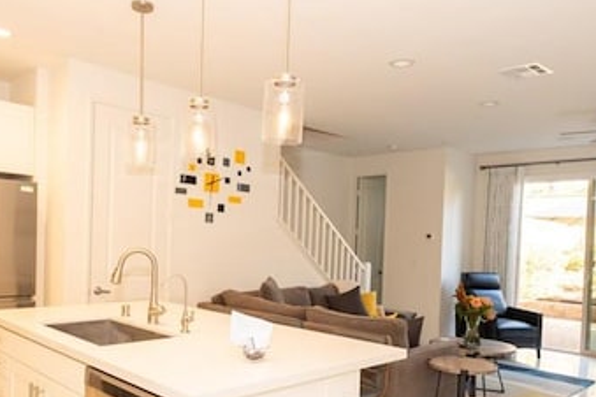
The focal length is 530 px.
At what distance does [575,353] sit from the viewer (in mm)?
6972

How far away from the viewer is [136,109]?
14.9 ft

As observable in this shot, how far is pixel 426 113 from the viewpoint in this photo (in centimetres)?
566

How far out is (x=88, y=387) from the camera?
1.94 metres

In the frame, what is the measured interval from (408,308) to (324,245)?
190cm

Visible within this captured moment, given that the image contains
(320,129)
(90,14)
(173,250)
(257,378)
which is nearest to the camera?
(257,378)

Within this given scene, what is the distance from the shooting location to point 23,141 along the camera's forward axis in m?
4.33

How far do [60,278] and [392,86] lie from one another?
3.17 metres

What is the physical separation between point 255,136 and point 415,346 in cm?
279

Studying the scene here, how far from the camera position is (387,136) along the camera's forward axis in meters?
6.85

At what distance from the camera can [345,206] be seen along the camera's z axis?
28.0 ft

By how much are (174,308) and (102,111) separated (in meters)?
1.87

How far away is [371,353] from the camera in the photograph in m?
2.17

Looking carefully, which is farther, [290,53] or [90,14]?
[290,53]

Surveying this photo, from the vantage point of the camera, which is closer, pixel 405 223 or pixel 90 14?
pixel 90 14

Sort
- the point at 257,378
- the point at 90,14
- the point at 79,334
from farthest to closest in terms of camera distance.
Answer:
1. the point at 90,14
2. the point at 79,334
3. the point at 257,378

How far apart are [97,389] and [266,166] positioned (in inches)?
157

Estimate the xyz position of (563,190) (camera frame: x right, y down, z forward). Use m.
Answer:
(3.52, -0.07, 7.35)

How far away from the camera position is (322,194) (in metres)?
8.11

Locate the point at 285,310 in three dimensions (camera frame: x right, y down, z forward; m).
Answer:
(-0.10, 0.89, 4.16)

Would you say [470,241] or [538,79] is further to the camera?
[470,241]

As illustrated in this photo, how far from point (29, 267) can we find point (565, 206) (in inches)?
257

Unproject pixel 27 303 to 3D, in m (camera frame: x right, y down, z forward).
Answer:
(-2.13, 0.83, 4.04)
